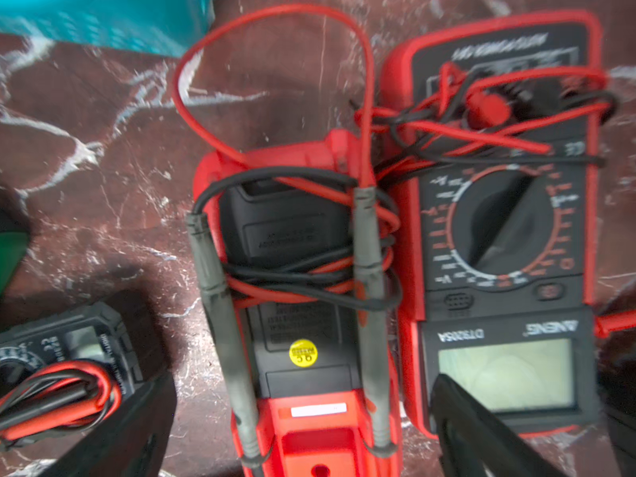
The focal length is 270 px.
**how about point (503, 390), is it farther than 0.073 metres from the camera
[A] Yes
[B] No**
[A]

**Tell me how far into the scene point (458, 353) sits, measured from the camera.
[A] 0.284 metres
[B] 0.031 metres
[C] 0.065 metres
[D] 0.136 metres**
[D]

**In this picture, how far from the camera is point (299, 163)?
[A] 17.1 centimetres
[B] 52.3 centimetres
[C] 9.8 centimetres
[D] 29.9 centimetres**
[C]

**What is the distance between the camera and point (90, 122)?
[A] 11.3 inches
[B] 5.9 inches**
[B]

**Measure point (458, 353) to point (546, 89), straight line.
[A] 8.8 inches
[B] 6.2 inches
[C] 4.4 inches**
[C]

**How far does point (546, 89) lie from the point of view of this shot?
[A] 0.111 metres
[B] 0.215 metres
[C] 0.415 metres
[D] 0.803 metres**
[A]

